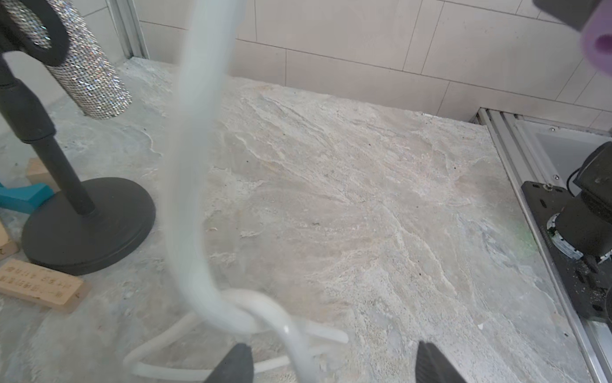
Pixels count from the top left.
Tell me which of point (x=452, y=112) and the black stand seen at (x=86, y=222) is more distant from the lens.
Point (x=452, y=112).
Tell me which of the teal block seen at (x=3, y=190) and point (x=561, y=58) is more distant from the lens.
Point (x=561, y=58).
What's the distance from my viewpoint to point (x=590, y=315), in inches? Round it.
11 inches.
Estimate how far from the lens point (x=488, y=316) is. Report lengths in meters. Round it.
0.29 meters.
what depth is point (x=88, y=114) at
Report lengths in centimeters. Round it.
27 centimeters.
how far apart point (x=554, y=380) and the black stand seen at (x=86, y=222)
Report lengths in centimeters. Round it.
48 centimeters.
